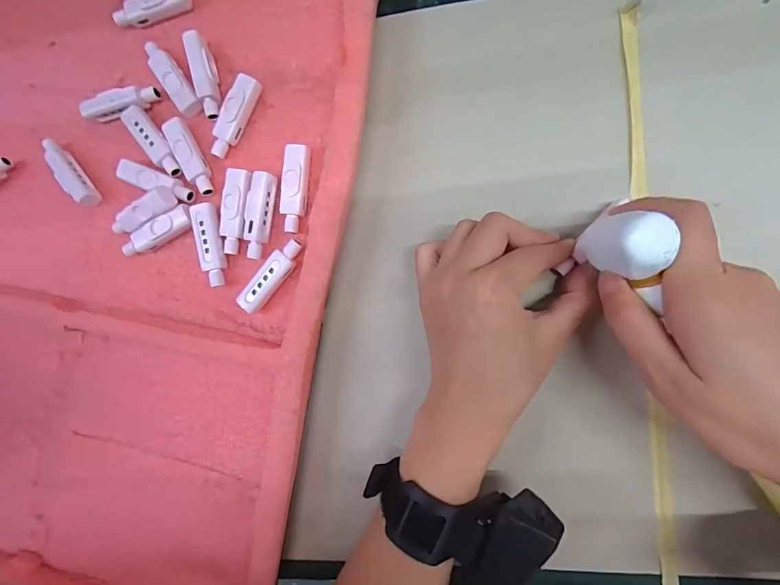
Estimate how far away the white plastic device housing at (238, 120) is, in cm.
27.6
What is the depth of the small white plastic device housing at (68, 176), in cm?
29.6
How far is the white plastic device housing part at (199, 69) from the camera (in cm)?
27.7
